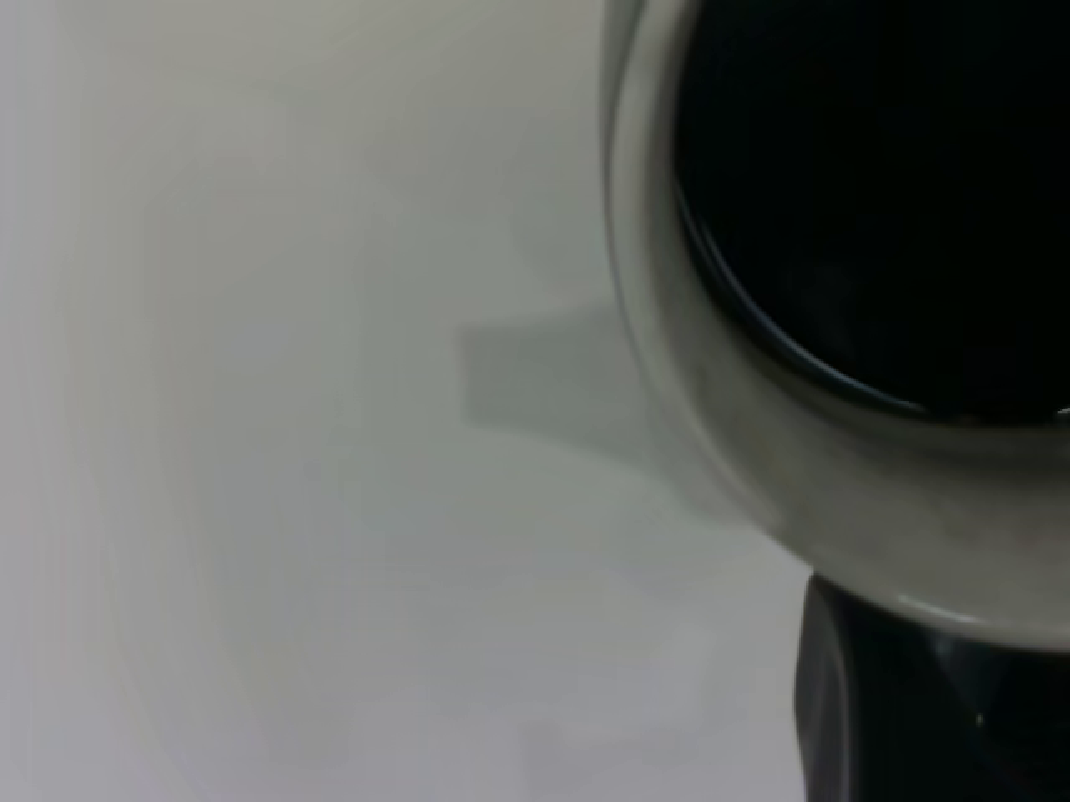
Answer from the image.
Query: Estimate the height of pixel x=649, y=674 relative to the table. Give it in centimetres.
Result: 0.0
